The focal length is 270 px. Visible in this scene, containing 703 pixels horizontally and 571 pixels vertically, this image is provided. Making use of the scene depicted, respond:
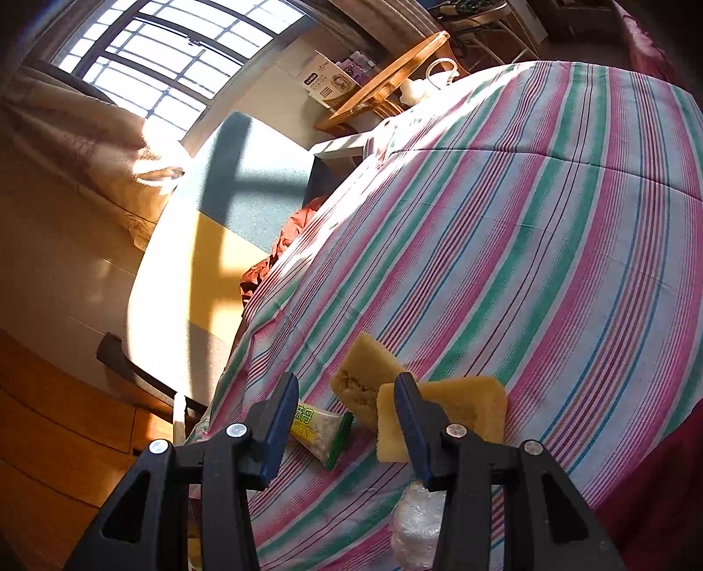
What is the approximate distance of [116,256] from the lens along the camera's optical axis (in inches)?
35.16

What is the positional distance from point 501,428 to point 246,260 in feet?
2.949

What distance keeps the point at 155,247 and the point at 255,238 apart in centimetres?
40.5

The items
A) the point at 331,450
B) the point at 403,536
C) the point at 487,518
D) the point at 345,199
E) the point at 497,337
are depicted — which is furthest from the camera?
the point at 345,199

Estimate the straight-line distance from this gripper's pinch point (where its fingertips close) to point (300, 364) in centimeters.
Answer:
22.5

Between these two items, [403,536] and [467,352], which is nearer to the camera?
[403,536]

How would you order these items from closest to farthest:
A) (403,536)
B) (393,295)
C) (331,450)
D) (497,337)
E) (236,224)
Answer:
(403,536) → (497,337) → (331,450) → (393,295) → (236,224)

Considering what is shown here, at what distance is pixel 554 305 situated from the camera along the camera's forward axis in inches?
5.78

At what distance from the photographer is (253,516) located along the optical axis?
27.1 cm

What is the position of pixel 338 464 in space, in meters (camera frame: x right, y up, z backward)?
(-0.007, -0.152, -0.229)

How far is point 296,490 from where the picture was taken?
0.815 feet

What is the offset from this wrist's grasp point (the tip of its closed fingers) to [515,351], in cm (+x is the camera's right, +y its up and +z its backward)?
(11.7, 0.6, -3.0)

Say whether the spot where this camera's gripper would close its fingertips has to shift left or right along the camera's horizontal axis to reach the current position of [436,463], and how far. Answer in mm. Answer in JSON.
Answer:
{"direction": "right", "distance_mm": 25}

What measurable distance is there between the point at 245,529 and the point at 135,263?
1328mm

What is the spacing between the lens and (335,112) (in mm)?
881

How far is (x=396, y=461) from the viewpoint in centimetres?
14.2

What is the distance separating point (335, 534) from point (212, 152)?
1029 millimetres

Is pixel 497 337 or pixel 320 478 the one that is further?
pixel 320 478

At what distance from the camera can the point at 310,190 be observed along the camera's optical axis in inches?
33.68

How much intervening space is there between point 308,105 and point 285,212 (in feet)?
2.018

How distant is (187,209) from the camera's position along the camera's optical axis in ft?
2.560

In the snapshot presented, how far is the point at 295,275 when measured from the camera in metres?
0.451

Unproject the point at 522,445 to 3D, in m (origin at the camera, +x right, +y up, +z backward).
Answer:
(0.057, -0.044, -0.064)

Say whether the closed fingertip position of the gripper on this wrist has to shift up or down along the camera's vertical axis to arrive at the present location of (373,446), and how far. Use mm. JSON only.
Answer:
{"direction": "down", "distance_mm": 85}

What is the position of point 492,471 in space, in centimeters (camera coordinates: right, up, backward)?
(4.4, -5.0, -6.2)

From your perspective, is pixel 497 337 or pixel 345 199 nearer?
pixel 497 337

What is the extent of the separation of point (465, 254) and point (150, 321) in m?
1.113
